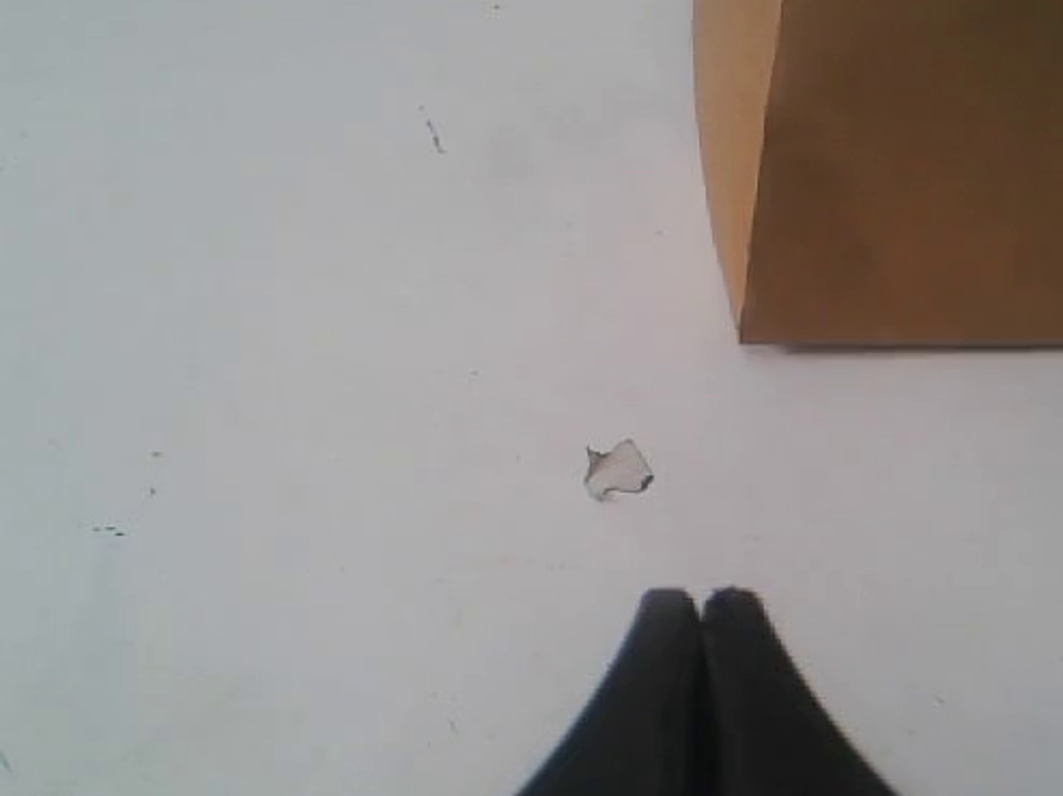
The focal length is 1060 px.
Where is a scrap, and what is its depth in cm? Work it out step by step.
Location: (618, 467)
Opposite edges: (584, 476), (647, 463)
Span in pixels = sqrt((647 - 584)^2 + (476 - 463)^2) = 64 px
True span ≈ 2.1 cm
Distance = focal length * true span / span in pixels = 1060 * 2.1 / 64 = 34.8 cm
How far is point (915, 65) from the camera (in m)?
0.284
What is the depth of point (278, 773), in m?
0.261
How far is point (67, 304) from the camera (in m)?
0.401
